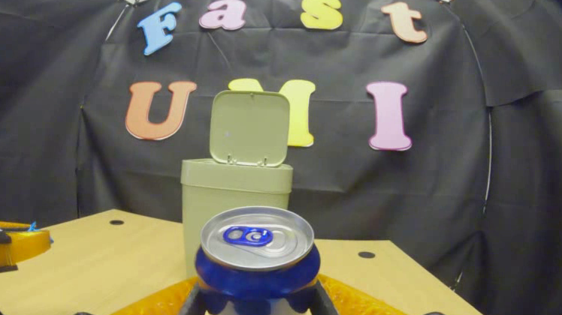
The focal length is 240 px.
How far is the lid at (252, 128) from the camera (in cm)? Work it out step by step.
Actual size ≈ 19.1 cm
Edge pixels: (210, 126), (288, 130)
Size in the image = √((288 − 210)² + (130 − 126)²) = 78 px
Depth = focal length × actual size / size in the image = 240 × 19.1 / 78 = 58.8 cm
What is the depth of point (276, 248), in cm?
10.8
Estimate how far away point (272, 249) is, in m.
0.11
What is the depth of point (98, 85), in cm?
90.9
